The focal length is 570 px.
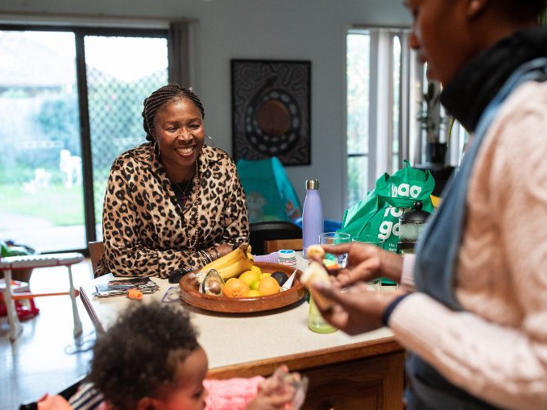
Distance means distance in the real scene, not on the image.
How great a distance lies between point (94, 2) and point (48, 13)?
438 mm

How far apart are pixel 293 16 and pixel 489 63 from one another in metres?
5.82

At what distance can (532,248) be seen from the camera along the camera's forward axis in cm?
60

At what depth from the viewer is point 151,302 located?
47.5 inches

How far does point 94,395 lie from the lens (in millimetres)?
1166

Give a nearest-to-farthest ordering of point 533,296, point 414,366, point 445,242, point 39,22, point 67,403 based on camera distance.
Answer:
point 533,296 → point 445,242 → point 414,366 → point 67,403 → point 39,22

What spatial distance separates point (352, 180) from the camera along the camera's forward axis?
712cm

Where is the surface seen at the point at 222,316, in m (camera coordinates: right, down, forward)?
(-0.14, 0.31, 1.62)

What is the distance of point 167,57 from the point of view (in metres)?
6.09

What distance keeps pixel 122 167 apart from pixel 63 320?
2.35 metres

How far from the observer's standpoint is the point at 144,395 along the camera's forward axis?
105cm

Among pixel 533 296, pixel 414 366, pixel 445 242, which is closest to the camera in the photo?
pixel 533 296

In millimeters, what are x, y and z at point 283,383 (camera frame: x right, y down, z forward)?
(21, 349, 1112)

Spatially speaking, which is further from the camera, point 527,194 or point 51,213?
point 51,213

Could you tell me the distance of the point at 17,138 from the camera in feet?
19.3

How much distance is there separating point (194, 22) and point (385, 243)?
4522 millimetres

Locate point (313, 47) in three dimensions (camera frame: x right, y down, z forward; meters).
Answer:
(0.45, -1.74, 6.34)

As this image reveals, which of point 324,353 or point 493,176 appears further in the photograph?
point 324,353

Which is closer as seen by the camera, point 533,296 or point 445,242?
point 533,296

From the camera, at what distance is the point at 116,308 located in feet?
5.57

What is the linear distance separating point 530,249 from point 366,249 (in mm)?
564

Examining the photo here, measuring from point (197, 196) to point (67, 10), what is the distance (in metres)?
3.95

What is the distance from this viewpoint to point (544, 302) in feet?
1.93
